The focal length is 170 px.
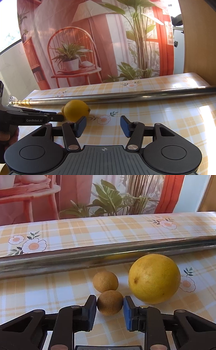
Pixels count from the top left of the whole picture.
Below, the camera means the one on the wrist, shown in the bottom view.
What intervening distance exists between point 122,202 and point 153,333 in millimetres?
616

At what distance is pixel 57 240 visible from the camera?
10.09 inches

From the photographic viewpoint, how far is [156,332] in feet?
0.243

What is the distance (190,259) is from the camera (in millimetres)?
261

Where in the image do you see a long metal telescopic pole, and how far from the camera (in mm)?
(89, 258), 205 mm

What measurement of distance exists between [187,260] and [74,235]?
191 millimetres

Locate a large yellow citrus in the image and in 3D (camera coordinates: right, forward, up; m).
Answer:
(154, 278), at (0.046, 0.161, -0.016)

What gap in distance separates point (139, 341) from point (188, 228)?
291mm

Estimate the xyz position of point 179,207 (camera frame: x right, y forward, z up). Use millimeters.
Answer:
(361, 763, 274)

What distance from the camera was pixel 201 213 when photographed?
1.457 feet

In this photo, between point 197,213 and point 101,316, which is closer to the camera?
point 101,316

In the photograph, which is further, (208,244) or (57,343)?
(208,244)

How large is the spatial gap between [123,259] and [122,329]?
9.4 cm

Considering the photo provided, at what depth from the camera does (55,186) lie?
1.718ft

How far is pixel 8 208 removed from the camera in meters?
0.510

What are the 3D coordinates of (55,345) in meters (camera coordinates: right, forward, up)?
(-0.022, 0.061, -0.035)

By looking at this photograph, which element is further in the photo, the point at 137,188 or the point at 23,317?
the point at 137,188

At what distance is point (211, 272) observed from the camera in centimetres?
24.6

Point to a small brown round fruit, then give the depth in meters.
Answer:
(110, 302), 0.149 meters

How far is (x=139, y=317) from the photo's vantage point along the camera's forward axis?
10.6 cm
